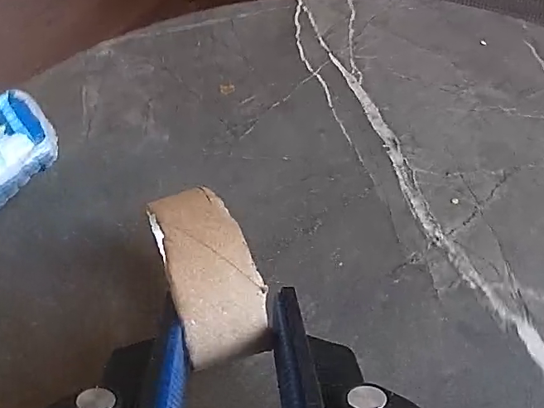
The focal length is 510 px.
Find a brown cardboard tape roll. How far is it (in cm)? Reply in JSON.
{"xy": [219, 293], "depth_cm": 11.2}
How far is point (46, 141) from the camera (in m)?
0.171
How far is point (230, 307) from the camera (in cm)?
11.0
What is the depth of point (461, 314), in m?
0.140
